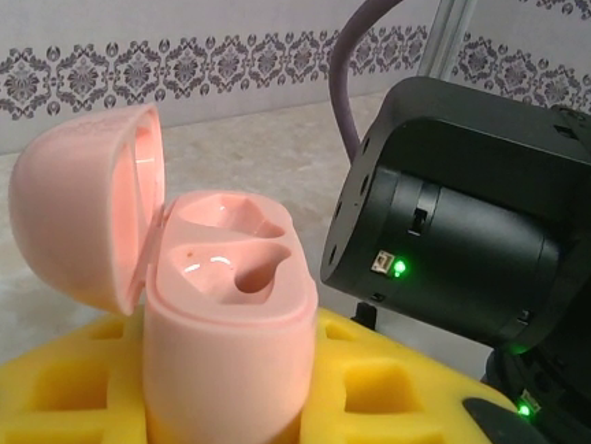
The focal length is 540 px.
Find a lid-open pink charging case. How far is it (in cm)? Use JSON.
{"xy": [227, 315], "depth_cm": 5.6}
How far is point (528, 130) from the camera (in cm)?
14.6
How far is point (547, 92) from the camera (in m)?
0.73
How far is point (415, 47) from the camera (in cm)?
82.9
